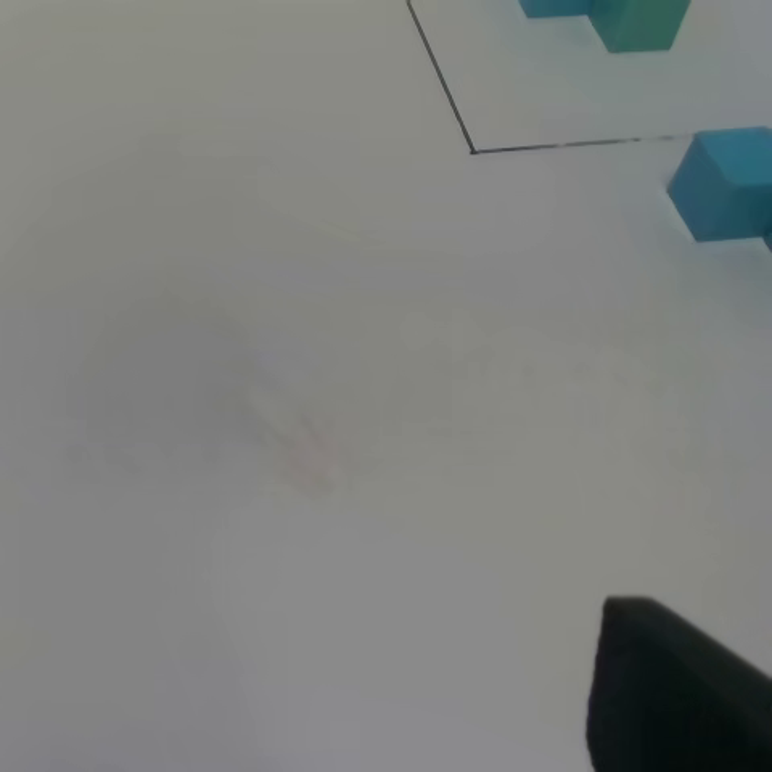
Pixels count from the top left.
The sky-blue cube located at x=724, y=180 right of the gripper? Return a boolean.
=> True
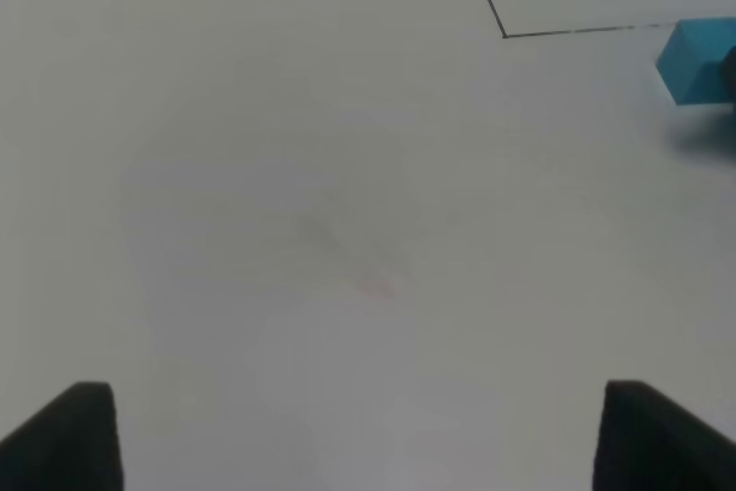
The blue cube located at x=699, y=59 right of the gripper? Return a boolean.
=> True
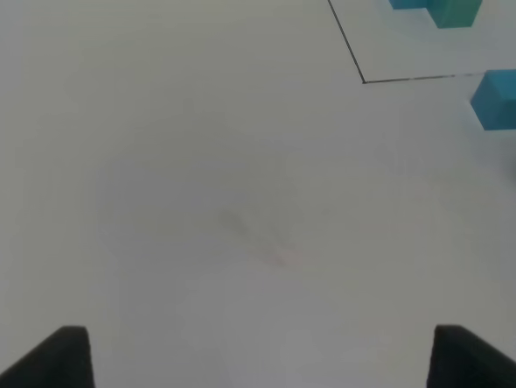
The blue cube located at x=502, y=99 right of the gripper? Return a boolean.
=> True
